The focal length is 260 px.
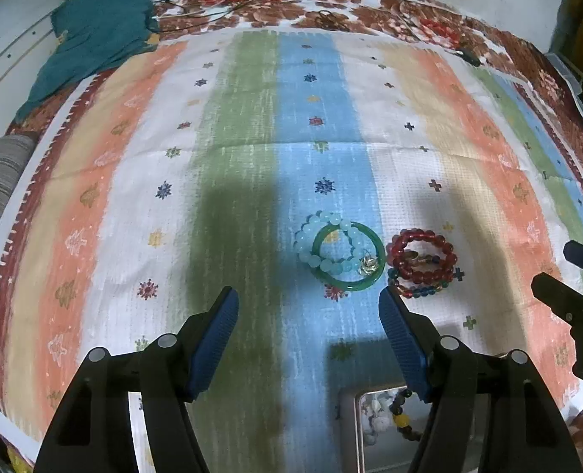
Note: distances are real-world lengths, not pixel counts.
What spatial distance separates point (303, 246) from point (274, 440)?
0.617 ft

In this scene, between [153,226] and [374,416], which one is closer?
[374,416]

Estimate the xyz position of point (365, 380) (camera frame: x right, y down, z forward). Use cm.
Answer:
(6.5, 13.1, 20.3)

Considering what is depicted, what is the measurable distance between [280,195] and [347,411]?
22.1 cm

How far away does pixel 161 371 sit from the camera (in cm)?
6.6

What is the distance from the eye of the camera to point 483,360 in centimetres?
6.6

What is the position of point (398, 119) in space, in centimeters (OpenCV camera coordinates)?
(16.0, -17.8, 34.2)

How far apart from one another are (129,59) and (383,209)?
65.5cm

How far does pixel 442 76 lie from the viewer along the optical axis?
0.425 m

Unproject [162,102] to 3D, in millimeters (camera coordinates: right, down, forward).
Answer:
(-218, -219, 353)

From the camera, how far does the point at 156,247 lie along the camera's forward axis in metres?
0.250

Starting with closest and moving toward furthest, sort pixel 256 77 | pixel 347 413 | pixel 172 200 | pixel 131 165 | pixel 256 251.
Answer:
pixel 347 413
pixel 256 251
pixel 172 200
pixel 131 165
pixel 256 77

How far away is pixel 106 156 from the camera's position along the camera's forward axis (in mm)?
305

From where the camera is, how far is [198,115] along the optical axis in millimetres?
337

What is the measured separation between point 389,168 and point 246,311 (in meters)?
0.232

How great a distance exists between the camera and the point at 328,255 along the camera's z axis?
25.4cm

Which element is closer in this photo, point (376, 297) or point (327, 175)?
point (376, 297)

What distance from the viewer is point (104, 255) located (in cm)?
24.3

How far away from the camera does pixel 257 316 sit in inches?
8.84

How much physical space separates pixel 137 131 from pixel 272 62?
26.9 centimetres

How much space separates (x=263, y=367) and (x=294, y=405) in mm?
44

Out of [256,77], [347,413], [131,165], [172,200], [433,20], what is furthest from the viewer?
[433,20]

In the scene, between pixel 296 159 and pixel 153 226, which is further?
pixel 296 159
